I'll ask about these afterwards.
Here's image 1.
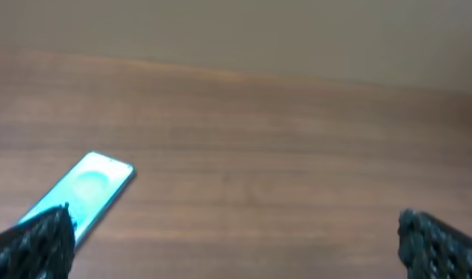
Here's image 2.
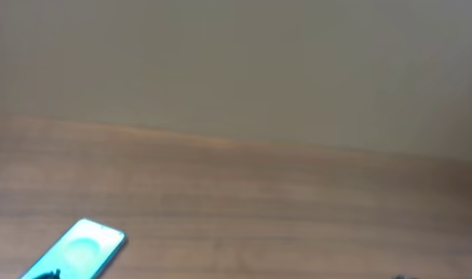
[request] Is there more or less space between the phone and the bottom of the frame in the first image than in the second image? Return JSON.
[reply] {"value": "more"}
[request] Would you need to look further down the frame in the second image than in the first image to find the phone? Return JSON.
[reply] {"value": "yes"}
